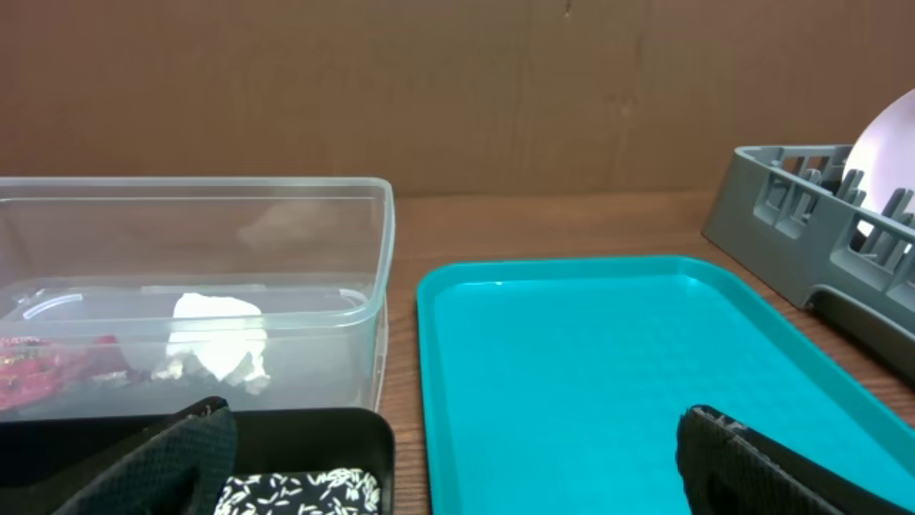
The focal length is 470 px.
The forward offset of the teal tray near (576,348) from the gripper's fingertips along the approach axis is 22.5 cm.
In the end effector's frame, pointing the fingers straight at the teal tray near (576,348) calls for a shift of 9.2 cm to the right and 15.0 cm down.
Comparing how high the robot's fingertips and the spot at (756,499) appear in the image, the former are higher.
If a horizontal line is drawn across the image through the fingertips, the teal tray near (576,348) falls above it.
